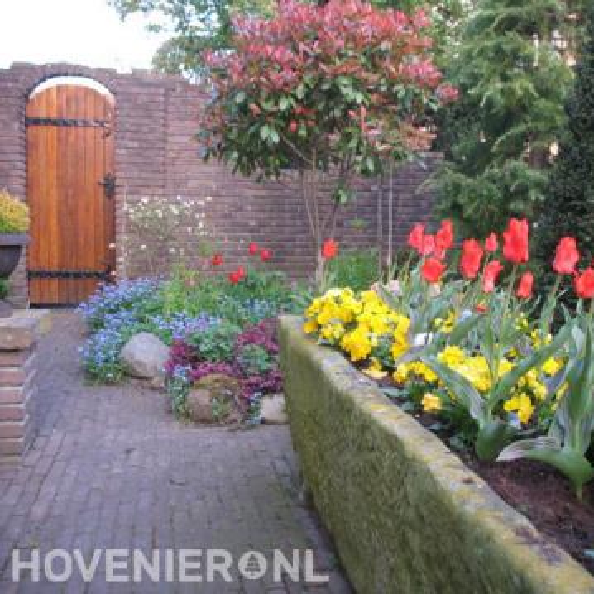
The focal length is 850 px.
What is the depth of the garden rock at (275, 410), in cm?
617.6
